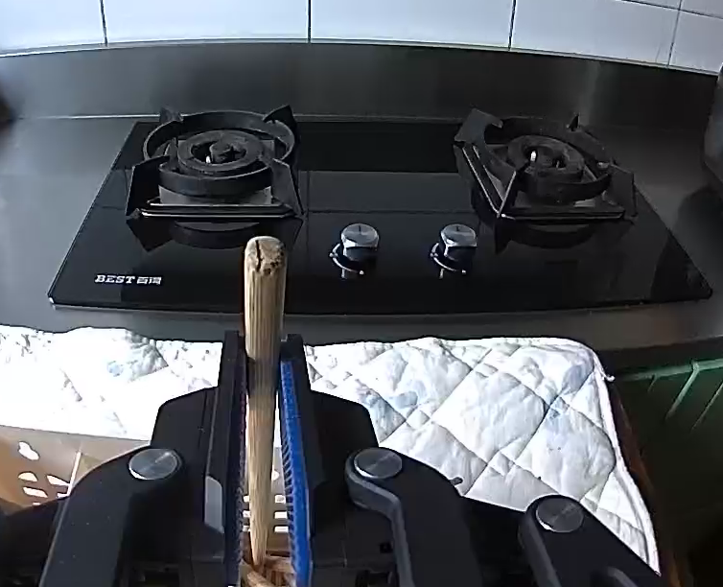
Q: How far away from the viewer does the spot at pixel (460, 351) sit? Use mm.
A: About 519 mm from the camera.
Q: The spot at pixel (696, 347) or the spot at pixel (664, 175): which one is farther away from the camera?
A: Probably the spot at pixel (664, 175).
Q: Please give distance of the spot at pixel (499, 38) from the spot at pixel (664, 175). Use mm.
A: It's about 350 mm.
Q: How much distance separates the camera from the spot at pixel (309, 313)? Use mm.
A: 578 mm, roughly.
Q: Tell me whether the spot at pixel (440, 331) is closer to the camera than the spot at pixel (499, 38). (Y/N)
A: Y
